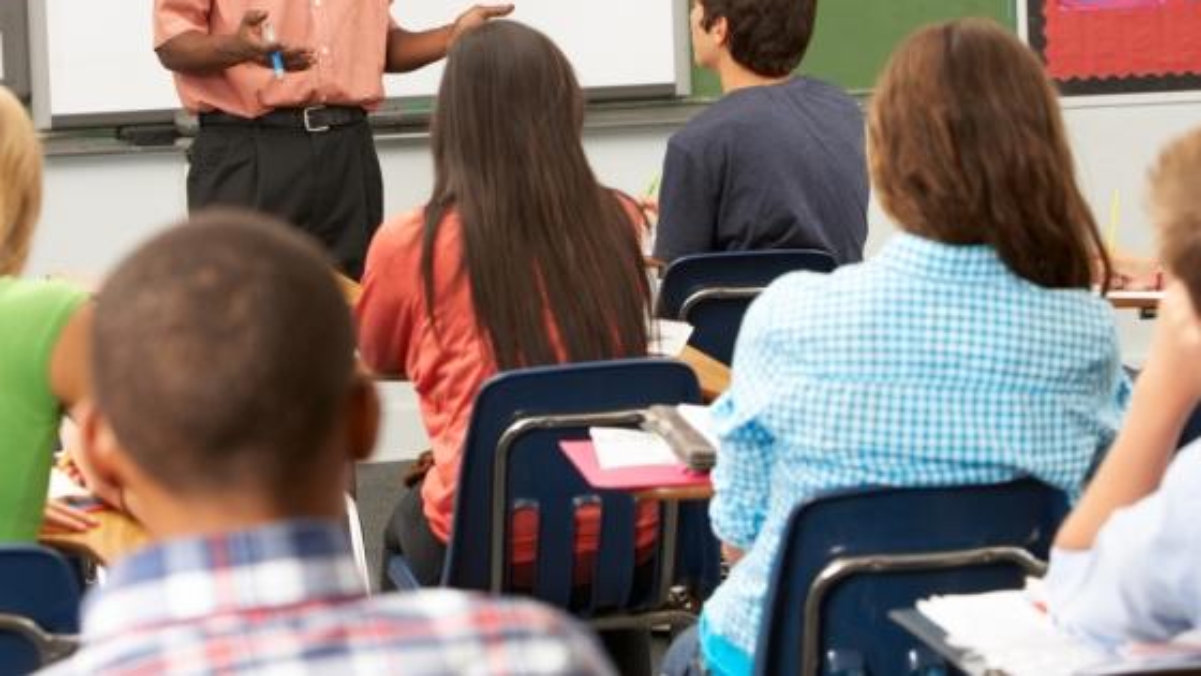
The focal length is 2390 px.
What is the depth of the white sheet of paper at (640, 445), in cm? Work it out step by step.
Edge pixels: (589, 430), (681, 463)
Actual size ≈ 12.2 cm
Size in pixels = √((681 − 589)² + (463 − 430)²) = 98 px
Depth = focal length × actual size ÷ size in pixels = 2390 × 12.2 ÷ 98 = 297.5 cm
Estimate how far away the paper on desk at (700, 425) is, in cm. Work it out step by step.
Edge pixels: (679, 405), (719, 447)
Actual size ≈ 7.1 cm
Size in pixels = √((719 − 679)² + (447 − 405)²) = 58 px
Depth = focal length × actual size ÷ size in pixels = 2390 × 7.1 ÷ 58 = 292.6 cm
